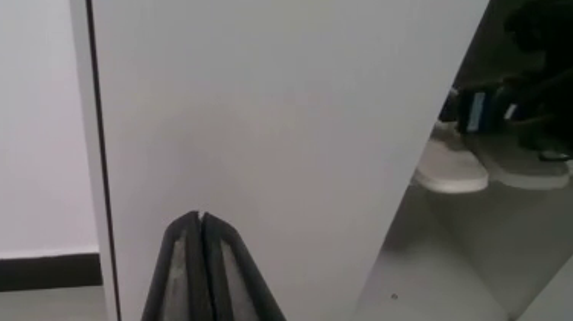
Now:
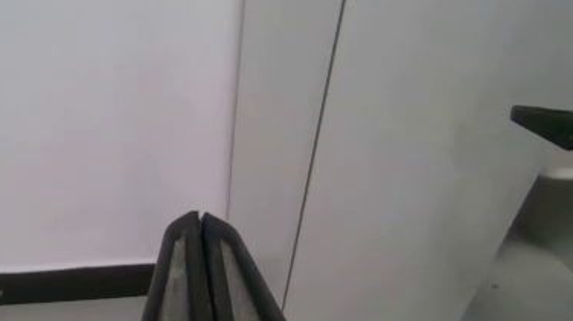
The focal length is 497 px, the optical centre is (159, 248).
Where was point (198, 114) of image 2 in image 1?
[49, 96]
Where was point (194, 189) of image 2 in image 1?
[61, 179]
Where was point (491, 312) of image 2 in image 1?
out of view
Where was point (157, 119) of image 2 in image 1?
[2, 101]
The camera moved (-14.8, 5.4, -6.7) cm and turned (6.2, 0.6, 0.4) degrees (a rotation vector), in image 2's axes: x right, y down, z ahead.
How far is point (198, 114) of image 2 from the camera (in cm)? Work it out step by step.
Same point in image 1: (49, 96)
Lens distortion: small
With the camera's turn undone = (49, 96) rotated by (-6.2, -0.6, -0.4) degrees = (46, 154)
Disparity in x = 46 − 198 = -152 px
Pixels from centre = 46 − 159 = -113 px
Depth = (focal length × move right − pixels from centre × move ahead) / disparity = (497 × (-14.8) − (-113) × (-6.7)) / (-152) = (-7355.6 − 757.1) / (-152) = -8112.7 / (-152) = 53.4 cm
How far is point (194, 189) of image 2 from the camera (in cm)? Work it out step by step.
Same point in image 1: (61, 179)
Lens distortion: small
With the camera's turn undone = (61, 179) rotated by (-6.2, -0.6, -0.4) degrees = (56, 234)
Disparity in x = 56 − 194 = -138 px
Pixels from centre = 56 − 159 = -103 px
Depth = (focal length × move right − pixels from centre × move ahead) / disparity = (497 × (-14.8) − (-103) × (-6.7)) / (-138) = (-7355.6 − 690.1) / (-138) = -8045.7 / (-138) = 58.3 cm
